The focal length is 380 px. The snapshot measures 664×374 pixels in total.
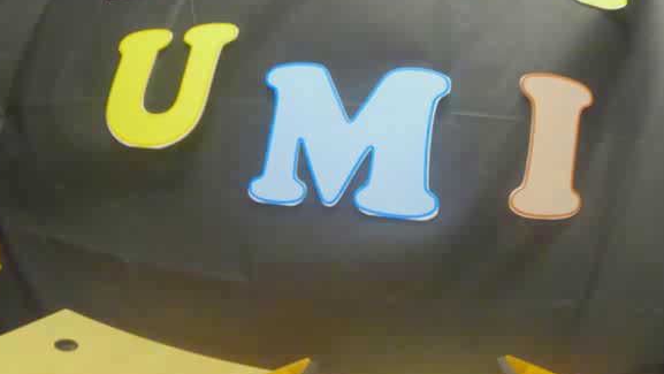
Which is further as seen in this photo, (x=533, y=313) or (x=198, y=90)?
(x=198, y=90)

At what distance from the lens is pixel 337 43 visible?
697 millimetres

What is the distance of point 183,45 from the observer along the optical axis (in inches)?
29.53

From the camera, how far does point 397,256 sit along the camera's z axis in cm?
63.2

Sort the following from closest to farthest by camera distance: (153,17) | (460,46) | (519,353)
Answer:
(519,353), (460,46), (153,17)

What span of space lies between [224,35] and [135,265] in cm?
59.1

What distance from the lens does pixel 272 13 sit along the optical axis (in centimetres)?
73.1

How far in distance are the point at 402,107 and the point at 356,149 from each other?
4.81 inches

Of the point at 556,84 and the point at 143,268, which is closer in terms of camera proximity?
the point at 556,84

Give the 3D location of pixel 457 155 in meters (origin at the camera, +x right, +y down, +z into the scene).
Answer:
(0.223, -0.065, 0.631)

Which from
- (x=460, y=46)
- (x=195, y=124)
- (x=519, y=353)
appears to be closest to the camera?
(x=519, y=353)

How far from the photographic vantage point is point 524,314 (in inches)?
22.95

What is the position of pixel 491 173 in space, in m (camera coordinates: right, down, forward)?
(0.285, -0.031, 0.616)

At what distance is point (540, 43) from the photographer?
0.627 m

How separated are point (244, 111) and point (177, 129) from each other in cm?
15.4

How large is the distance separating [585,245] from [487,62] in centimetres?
45.4

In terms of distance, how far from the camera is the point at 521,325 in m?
0.582

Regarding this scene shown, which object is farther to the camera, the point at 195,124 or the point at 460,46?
the point at 195,124

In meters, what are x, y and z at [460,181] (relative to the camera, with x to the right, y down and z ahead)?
(0.228, -0.013, 0.625)

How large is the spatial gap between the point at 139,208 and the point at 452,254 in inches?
25.37

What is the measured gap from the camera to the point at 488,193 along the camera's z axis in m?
0.613

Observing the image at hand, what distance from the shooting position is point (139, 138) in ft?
2.386

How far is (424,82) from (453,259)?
0.379 metres
